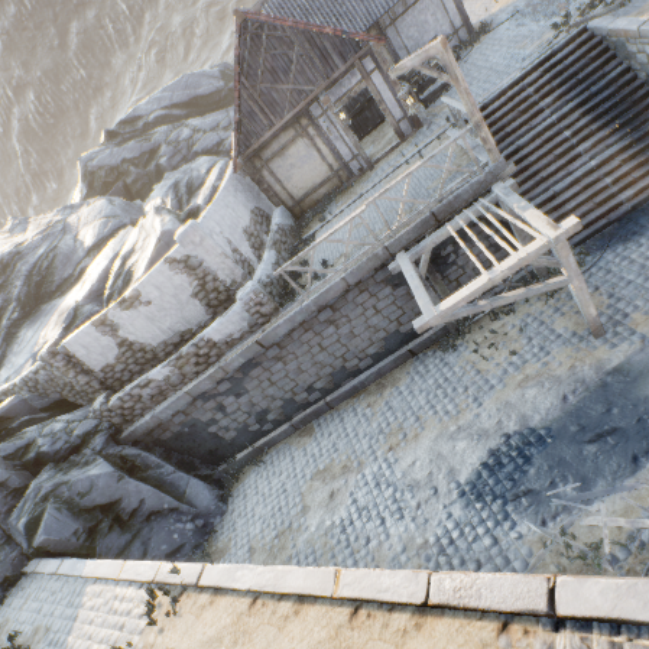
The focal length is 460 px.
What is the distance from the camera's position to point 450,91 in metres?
17.4

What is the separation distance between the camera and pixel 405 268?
1129 centimetres

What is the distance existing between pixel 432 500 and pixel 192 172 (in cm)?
2380

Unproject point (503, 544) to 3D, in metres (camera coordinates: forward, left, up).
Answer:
(8.23, -3.43, -4.20)

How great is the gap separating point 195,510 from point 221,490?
1008mm

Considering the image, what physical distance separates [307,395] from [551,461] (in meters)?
7.75

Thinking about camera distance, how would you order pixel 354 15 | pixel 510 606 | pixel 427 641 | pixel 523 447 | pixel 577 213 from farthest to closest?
1. pixel 354 15
2. pixel 577 213
3. pixel 523 447
4. pixel 427 641
5. pixel 510 606

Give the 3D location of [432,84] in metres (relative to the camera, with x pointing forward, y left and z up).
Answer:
(18.97, -4.35, 9.34)

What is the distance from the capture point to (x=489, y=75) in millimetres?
15939

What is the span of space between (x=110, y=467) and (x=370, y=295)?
9.28 metres

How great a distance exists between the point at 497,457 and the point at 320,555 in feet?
16.2

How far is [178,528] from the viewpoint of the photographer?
45.9 feet

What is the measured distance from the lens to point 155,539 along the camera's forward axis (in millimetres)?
13542

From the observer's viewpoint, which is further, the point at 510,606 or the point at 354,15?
the point at 354,15

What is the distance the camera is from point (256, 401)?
14.7 meters

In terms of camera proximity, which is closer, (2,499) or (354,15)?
(2,499)

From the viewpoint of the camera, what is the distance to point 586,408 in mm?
9055

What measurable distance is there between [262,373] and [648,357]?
10.1 m

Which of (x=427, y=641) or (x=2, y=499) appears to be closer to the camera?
(x=427, y=641)

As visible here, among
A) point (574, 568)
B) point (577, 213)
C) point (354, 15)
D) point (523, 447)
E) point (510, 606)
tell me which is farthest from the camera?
point (354, 15)

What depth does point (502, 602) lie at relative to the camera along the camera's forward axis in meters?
4.51

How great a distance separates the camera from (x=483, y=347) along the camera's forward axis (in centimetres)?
1216

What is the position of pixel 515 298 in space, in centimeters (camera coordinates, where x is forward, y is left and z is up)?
(937, -396, 51)
